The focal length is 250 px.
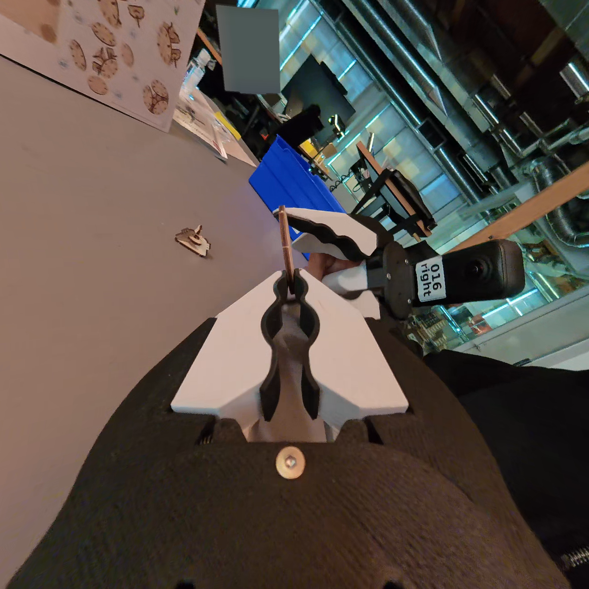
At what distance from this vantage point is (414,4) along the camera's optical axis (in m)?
3.401

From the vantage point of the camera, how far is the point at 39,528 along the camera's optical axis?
86 millimetres

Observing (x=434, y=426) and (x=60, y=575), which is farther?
(x=434, y=426)

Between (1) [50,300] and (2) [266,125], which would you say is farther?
(2) [266,125]

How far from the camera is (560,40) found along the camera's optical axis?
243.2cm

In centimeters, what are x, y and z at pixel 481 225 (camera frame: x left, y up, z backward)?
(-363.9, 134.0, -480.9)

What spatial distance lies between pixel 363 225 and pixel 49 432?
0.737ft

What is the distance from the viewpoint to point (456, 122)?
4129mm

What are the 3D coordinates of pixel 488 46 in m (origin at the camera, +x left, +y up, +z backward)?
(-2.455, 3.135, -3.127)

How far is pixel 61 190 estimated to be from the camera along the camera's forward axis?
169 millimetres

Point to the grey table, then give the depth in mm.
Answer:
[95, 223], 175 mm

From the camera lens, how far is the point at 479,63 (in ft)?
10.777

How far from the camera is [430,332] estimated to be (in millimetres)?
4792

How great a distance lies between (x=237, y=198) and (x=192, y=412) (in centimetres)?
40.4

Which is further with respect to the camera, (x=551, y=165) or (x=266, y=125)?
(x=551, y=165)

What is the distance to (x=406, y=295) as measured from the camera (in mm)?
239

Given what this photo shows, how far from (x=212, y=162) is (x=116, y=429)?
45.4 cm

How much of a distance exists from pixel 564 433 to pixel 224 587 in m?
0.332

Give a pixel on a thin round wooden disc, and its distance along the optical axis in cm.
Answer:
(286, 245), 13.2 cm
